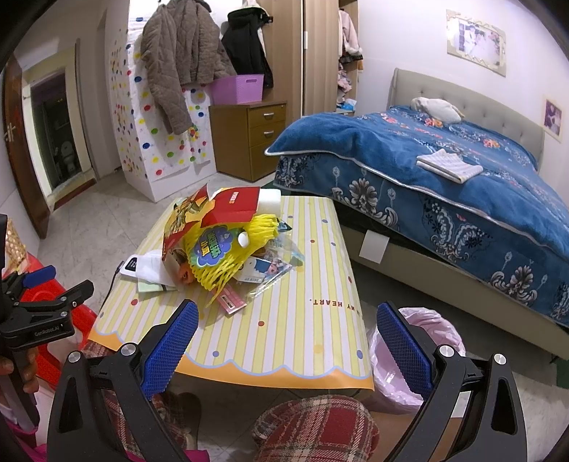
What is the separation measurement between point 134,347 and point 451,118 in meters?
2.26

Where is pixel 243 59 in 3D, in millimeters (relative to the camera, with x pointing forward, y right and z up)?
(1324, -315, 1319)

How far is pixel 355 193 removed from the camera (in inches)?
25.45

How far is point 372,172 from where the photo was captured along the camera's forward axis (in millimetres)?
553

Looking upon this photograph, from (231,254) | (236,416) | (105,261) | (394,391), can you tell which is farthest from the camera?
(105,261)

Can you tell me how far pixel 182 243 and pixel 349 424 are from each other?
0.33 metres

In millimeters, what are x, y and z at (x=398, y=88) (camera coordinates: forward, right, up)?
(1803, 1205, 1540)

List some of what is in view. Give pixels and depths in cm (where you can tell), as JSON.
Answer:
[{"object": "small pink barcode slip", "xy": [230, 301], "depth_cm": 33.0}, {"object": "pink plastic bag", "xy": [393, 370]}]

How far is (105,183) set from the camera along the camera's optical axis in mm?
2005

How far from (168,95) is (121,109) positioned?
0.53 m

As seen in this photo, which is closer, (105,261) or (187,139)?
(105,261)

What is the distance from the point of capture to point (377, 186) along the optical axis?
0.58m

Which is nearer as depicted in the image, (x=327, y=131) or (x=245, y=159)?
(x=327, y=131)

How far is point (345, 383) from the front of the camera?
9.16 inches

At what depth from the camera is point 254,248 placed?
0.29 m

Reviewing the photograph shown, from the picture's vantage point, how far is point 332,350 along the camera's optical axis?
0.892 ft

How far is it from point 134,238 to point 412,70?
9.720 ft

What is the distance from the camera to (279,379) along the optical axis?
0.24m
